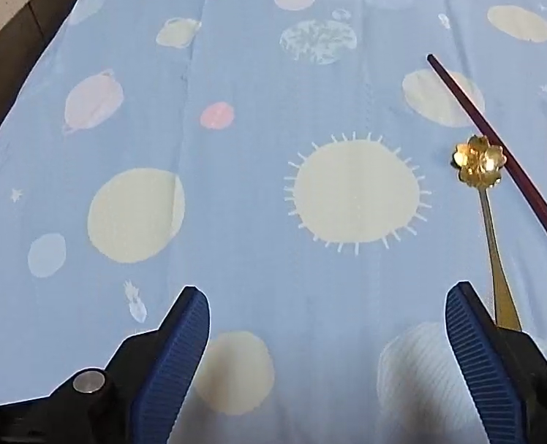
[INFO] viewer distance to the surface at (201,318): 12.2 centimeters
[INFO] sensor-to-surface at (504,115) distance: 22.9 centimeters
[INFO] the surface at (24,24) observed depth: 34.4 centimeters
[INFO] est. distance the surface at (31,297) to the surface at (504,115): 27.2 centimeters
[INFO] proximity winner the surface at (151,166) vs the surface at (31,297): the surface at (31,297)
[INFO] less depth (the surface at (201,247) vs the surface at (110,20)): the surface at (201,247)
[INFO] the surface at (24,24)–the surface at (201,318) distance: 37.1 centimeters
